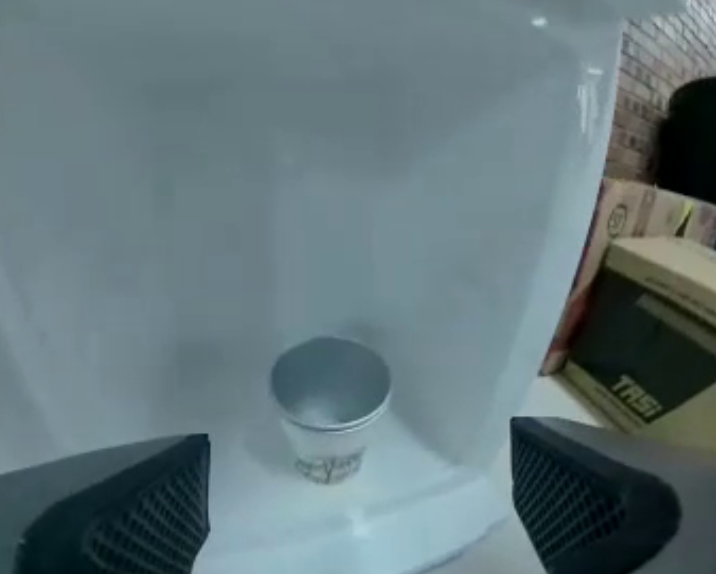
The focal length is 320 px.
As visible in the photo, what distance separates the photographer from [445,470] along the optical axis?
296mm

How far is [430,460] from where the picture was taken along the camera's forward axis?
30.6 cm

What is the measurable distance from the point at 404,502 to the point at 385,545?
1.75 inches

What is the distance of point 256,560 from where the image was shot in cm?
20.8

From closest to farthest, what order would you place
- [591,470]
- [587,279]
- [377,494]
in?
[591,470]
[377,494]
[587,279]

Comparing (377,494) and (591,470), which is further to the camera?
(377,494)

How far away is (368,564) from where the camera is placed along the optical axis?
21.4 centimetres

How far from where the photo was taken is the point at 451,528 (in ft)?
0.80

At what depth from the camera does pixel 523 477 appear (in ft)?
0.25

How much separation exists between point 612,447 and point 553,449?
14 millimetres

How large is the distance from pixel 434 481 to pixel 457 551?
70 millimetres

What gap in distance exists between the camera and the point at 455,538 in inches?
9.23

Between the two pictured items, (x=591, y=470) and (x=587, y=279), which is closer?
(x=591, y=470)

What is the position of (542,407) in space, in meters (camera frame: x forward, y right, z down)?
(0.393, 0.251, 0.165)

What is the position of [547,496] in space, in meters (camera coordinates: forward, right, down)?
(0.065, 0.046, 0.052)

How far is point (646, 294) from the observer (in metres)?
0.32

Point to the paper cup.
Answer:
(330,400)

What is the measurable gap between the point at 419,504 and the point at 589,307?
0.35 meters
